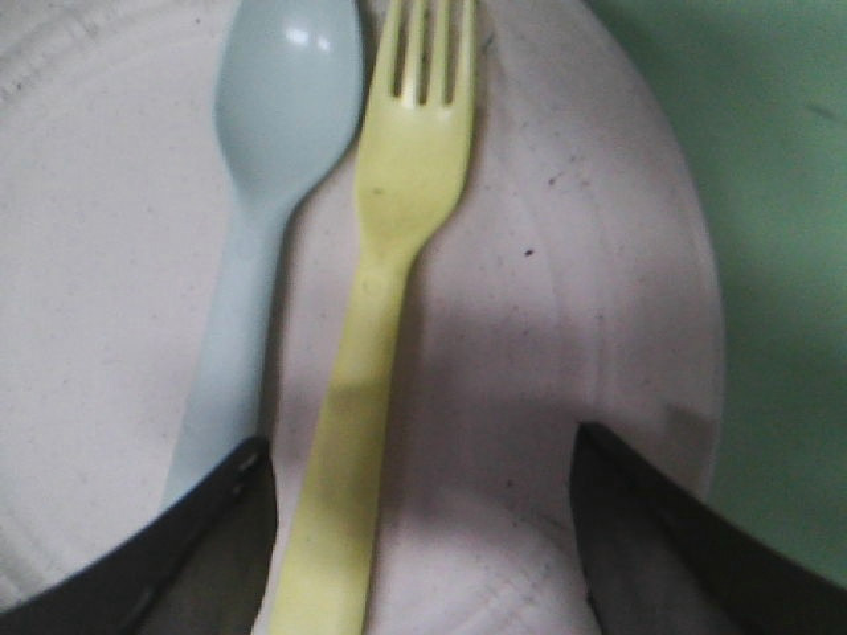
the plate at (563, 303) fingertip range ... 5.3 cm
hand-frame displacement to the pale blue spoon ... 3.1 cm left, 6.6 cm up and 5.1 cm forward
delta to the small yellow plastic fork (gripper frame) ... 0.4 cm left, 5.6 cm up and 4.7 cm forward
